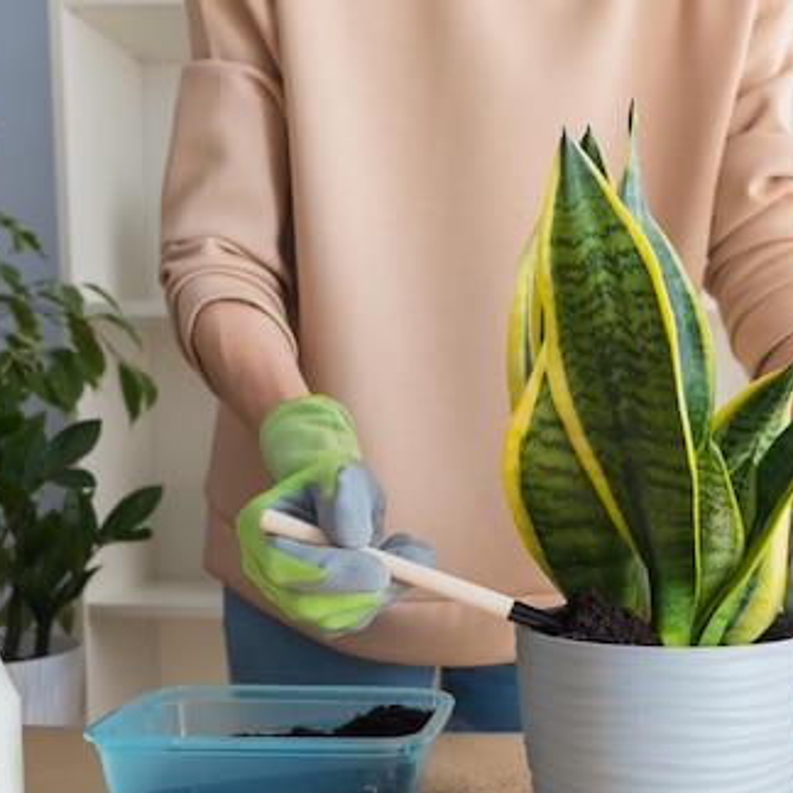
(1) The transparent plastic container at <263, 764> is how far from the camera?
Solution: The scene depth at the transparent plastic container at <263, 764> is 99.7 cm.
